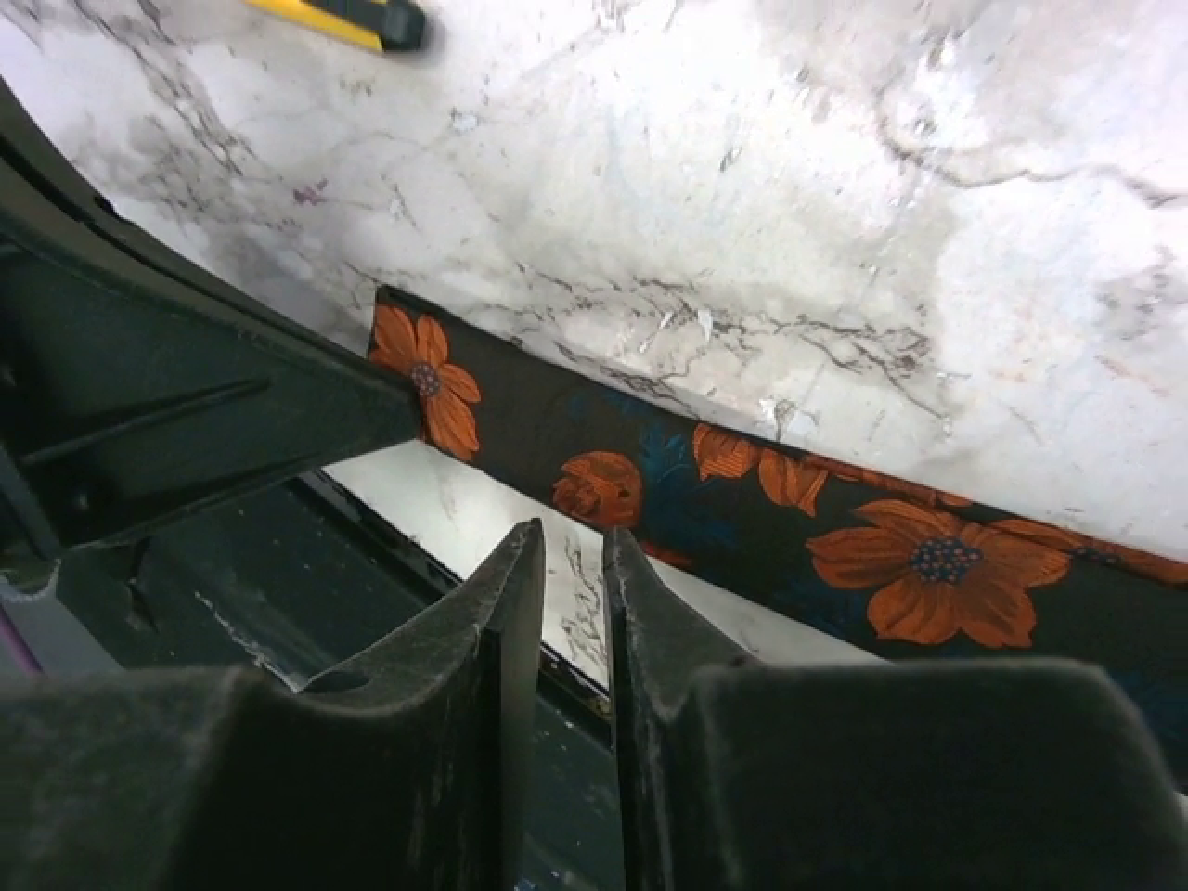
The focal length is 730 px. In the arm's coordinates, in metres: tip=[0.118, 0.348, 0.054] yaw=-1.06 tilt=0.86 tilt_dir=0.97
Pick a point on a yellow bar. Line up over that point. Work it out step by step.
Yellow bar: at (336, 28)
Going straight down, the gripper lands at: (629, 519)
Gap right in the picture: about -0.077 m
Gap up in the picture: about 0.125 m
Picture right, in the arm's axes = (cos(yaw), sin(yaw)) = (cos(-1.06), sin(-1.06)) = (0.489, -0.872)
Picture up, in the arm's axes = (-sin(yaw), cos(yaw)) = (0.872, 0.489)
Move = gap right * picture right + gap up * picture up = -0.077 * (0.489, -0.872) + 0.125 * (0.872, 0.489) = (0.071, 0.128) m
New position = tip + move = (0.118, 0.348) + (0.071, 0.128) = (0.189, 0.476) m
Distance to move = sqrt(0.071^2 + 0.128^2) = 0.146 m
Already lined up (within 0.02 m)? 0.146 >= 0.02, so no
